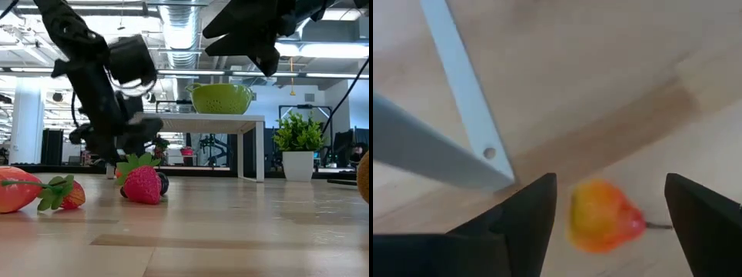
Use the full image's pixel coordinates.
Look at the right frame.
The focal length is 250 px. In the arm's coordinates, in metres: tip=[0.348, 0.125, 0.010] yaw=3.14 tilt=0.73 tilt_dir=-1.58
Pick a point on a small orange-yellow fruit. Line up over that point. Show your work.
Small orange-yellow fruit: at (601, 218)
Spot straight below the gripper: (615, 186)
Gap right in the image ≈ -0.006 m
Gap up in the image ≈ -0.014 m
Image right, in the arm's axes = (cos(yaw), sin(yaw)) = (cos(3.14), sin(3.14)) = (-1.000, 0.002)
Image up, in the arm's axes = (-sin(yaw), cos(yaw)) = (-0.002, -1.000)
Move = gap right × image right + gap up × image up = -0.006 × (-1.000, 0.002) + (-0.014) × (-0.002, -1.000) = (0.006, 0.014) m
Target = tip + move = (0.348, 0.125) + (0.006, 0.014) = (0.354, 0.139) m
Length of the move = √(0.006² + 0.014²) = 0.015 m
Lined up before moving (within 0.02 m)? 0.015 < 0.02, so yes
